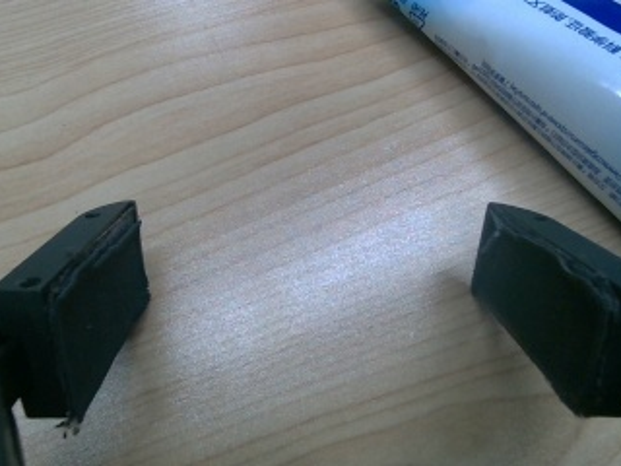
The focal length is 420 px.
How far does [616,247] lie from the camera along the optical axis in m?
0.116

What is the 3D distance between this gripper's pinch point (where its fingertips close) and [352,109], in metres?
0.044

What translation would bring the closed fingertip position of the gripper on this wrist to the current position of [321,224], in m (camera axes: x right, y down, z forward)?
(0.000, -0.004, 0.001)

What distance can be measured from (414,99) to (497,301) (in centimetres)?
7.1

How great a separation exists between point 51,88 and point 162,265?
0.071m

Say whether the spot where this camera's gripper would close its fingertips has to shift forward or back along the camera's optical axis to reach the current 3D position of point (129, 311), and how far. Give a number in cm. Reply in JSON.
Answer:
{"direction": "back", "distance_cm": 2.8}

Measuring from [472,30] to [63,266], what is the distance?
0.121 meters

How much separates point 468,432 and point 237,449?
51mm

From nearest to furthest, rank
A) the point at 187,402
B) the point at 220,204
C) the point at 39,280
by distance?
the point at 39,280, the point at 187,402, the point at 220,204

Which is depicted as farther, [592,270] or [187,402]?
[187,402]

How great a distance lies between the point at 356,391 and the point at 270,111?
8.2 centimetres

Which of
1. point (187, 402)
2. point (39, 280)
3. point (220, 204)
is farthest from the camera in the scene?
point (220, 204)

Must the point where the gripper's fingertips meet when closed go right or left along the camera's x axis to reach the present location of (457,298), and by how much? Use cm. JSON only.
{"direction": "right", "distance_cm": 3.4}

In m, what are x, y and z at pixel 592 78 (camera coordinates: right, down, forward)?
(0.068, -0.037, 0.106)

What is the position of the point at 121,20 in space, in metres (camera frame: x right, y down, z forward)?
(-0.064, -0.072, 0.139)

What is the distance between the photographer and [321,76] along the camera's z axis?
134 mm

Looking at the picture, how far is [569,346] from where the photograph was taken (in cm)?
6.7

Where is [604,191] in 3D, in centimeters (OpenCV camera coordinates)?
(7.5, -1.1, 11.3)

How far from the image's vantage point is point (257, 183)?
116mm

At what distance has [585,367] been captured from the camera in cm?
6.4

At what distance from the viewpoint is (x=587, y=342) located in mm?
63

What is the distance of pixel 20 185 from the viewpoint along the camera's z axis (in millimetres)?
110

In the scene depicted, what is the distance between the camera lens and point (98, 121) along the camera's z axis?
12.1cm

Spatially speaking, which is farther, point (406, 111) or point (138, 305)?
point (406, 111)

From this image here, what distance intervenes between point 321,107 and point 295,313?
64mm

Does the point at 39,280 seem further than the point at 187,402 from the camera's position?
No

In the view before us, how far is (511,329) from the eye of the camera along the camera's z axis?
0.085m
